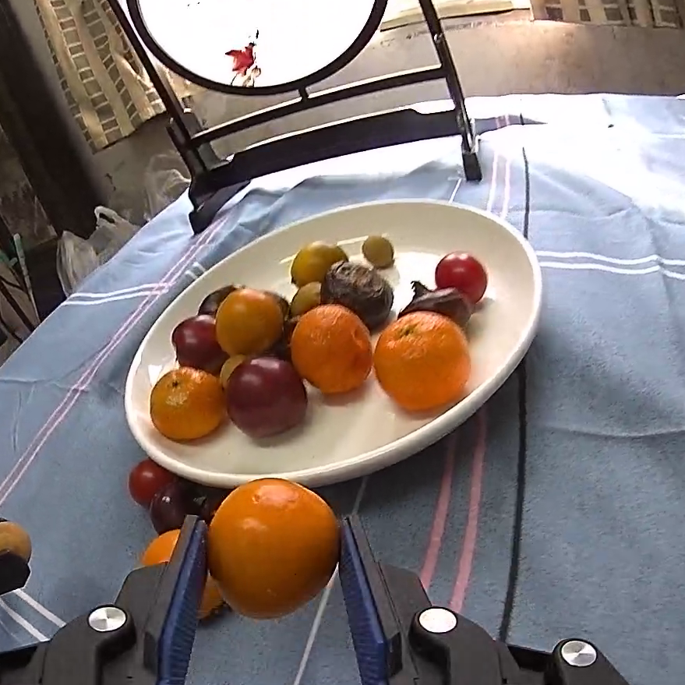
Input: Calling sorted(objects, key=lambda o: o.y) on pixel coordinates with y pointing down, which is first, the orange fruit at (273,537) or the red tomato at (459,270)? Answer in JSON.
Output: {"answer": "the red tomato"}
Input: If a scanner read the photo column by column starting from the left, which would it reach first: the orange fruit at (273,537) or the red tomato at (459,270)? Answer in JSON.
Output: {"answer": "the orange fruit"}
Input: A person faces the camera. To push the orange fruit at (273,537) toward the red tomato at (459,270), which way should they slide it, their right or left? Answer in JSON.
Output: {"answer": "left"}
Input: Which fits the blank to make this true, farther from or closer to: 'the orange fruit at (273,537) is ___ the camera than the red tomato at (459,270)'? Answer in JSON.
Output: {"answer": "closer to"}
